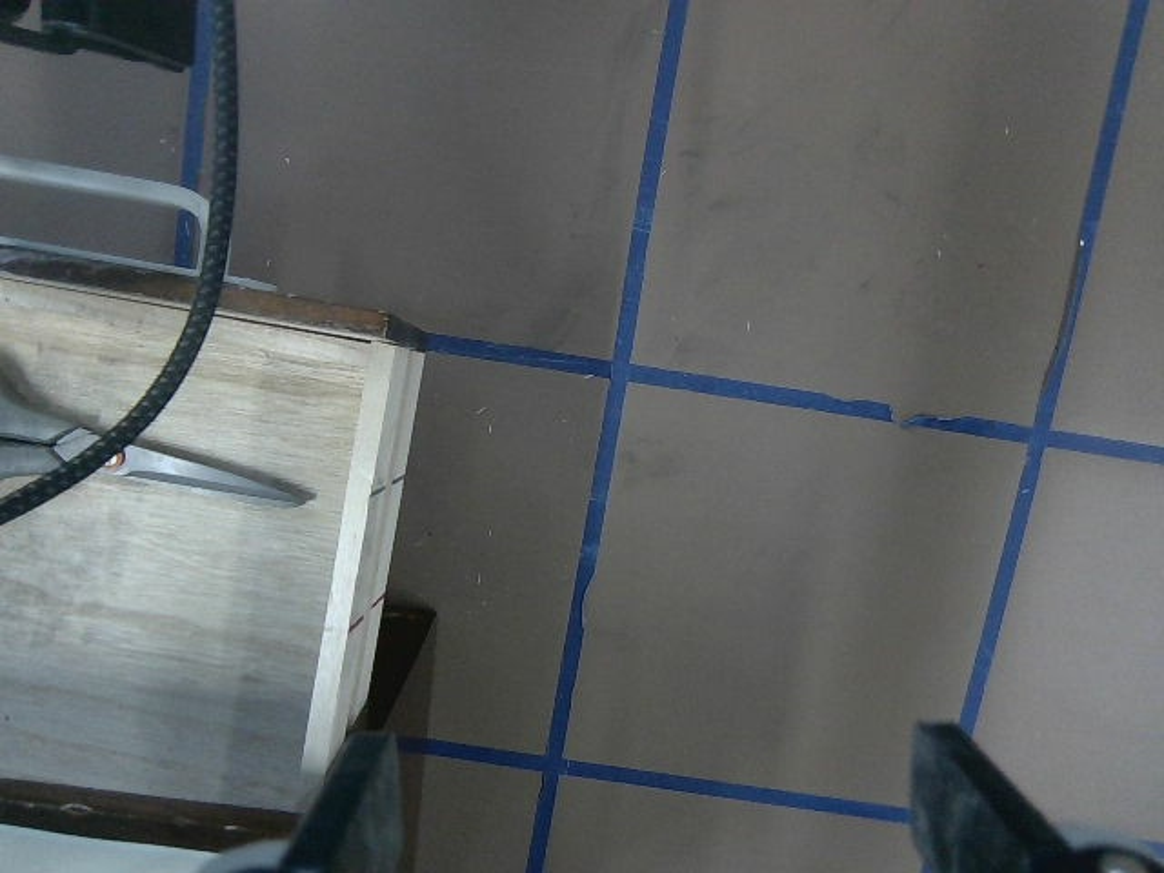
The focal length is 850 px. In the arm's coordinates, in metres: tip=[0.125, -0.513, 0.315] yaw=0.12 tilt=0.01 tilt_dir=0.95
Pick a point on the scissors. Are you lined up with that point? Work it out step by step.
Scissors: pixel (39, 441)
Spot straight below the gripper: (609, 486)
Gap right in the image: about -0.240 m
Gap up in the image: about 0.043 m
Image right, in the arm's axes = (cos(yaw), sin(yaw)) = (cos(0.12), sin(0.12)) = (0.993, 0.120)
Image up, in the arm's axes = (-sin(yaw), cos(yaw)) = (-0.120, 0.993)
Move = gap right * image right + gap up * image up = -0.240 * (0.993, 0.120) + 0.043 * (-0.120, 0.993) = (-0.243, 0.014) m
Target = tip + move = (0.125, -0.513) + (-0.243, 0.014) = (-0.118, -0.499) m
Length of the move = sqrt((-0.243)^2 + 0.014^2) = 0.243 m
Lined up (within 0.02 m)? 0.243 >= 0.02, so no
